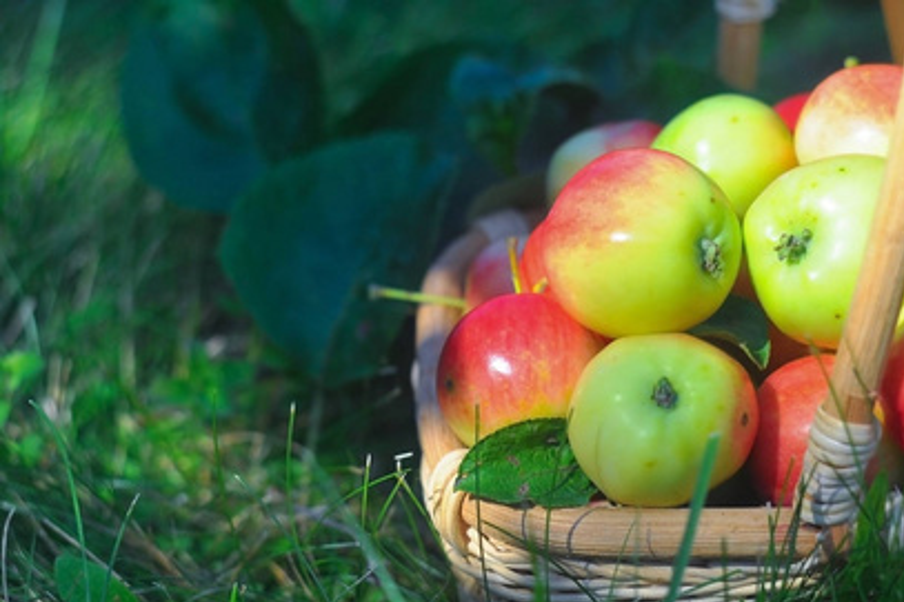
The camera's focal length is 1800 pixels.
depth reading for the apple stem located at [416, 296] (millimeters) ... 624
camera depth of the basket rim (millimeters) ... 500
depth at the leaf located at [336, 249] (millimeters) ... 716
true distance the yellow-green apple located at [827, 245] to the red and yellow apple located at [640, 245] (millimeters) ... 54
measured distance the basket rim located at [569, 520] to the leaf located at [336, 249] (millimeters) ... 247
